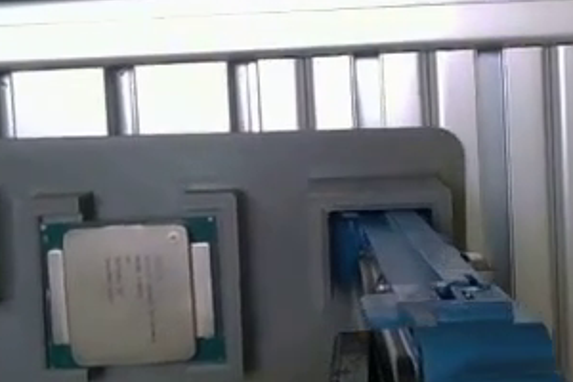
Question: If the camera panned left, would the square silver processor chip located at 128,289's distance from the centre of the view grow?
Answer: no

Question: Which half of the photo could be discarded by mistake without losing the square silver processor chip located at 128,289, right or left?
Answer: right

